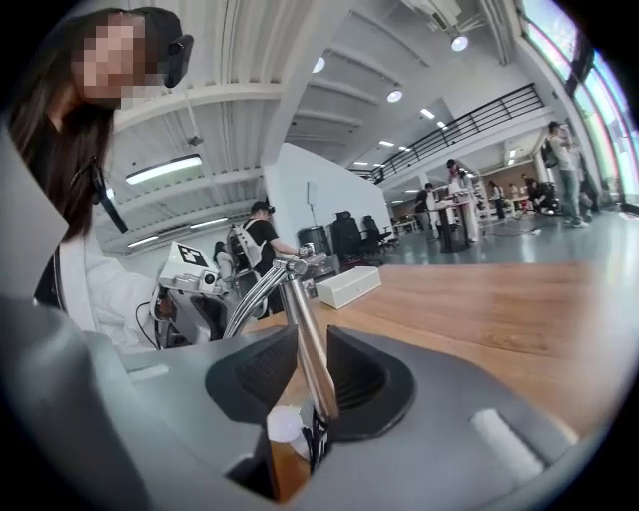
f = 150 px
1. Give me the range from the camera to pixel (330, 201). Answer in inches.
Roughly 147.6in.
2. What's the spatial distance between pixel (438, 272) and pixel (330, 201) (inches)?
Somewhere around 137.0in.
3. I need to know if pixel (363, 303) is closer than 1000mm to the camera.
Yes
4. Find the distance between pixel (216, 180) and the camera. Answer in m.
About 2.642m.
